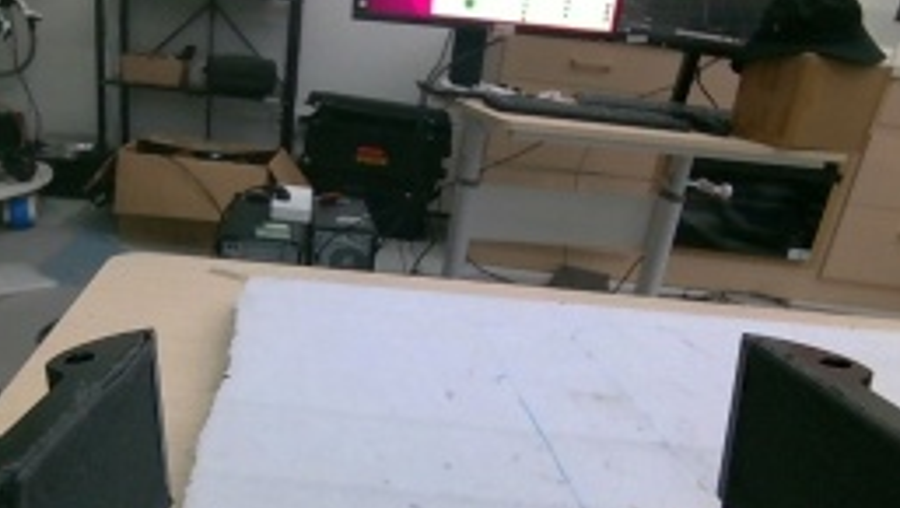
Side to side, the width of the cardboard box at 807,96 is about 0.17 m.
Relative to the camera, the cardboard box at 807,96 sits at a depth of 1.54 m.
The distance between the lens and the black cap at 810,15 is 1.55 m.
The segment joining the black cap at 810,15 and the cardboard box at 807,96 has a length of 0.17 m.
